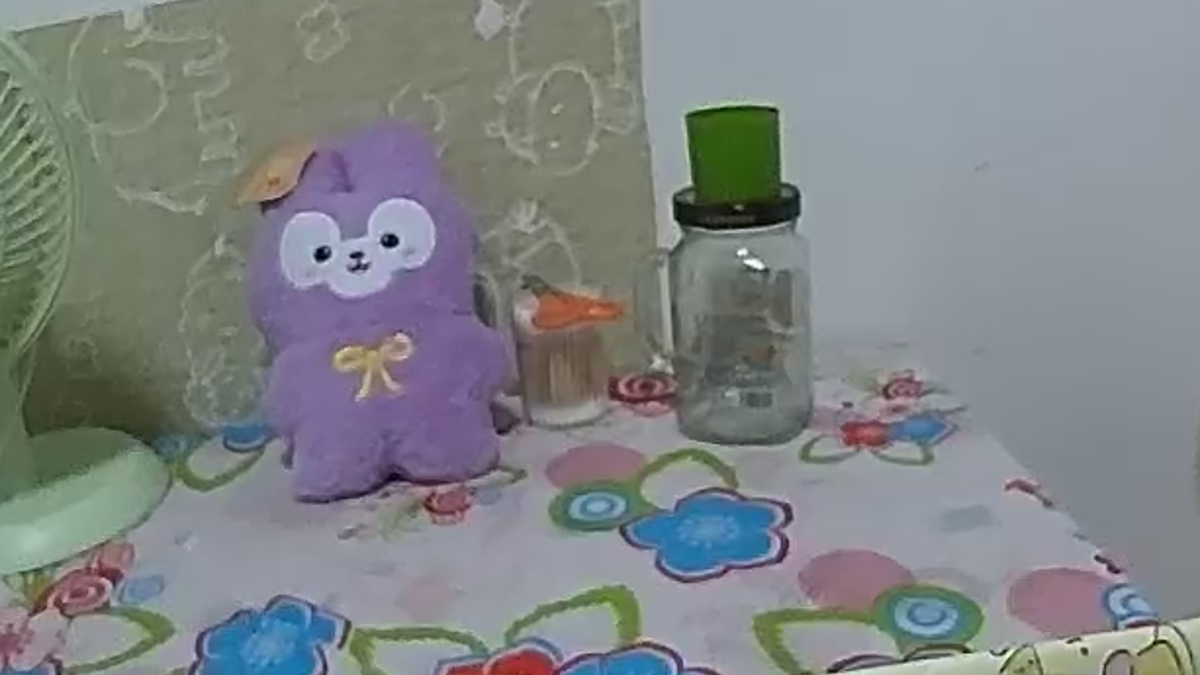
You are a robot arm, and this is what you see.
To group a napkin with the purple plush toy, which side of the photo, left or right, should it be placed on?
left
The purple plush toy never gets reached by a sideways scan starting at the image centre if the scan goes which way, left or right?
right
